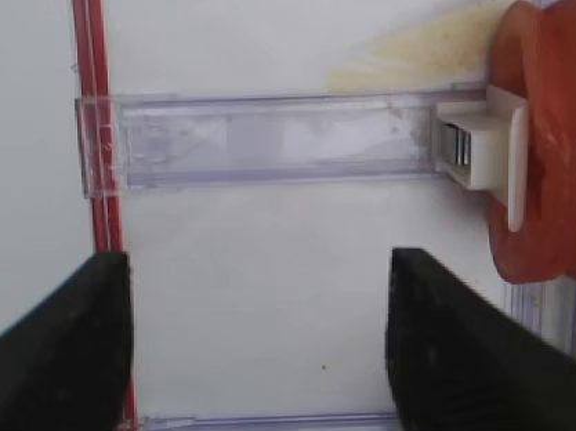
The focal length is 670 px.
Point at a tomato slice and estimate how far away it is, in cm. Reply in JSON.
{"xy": [528, 68], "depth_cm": 20.7}
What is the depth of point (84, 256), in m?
0.273
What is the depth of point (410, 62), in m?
0.254
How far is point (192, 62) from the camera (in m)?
0.255
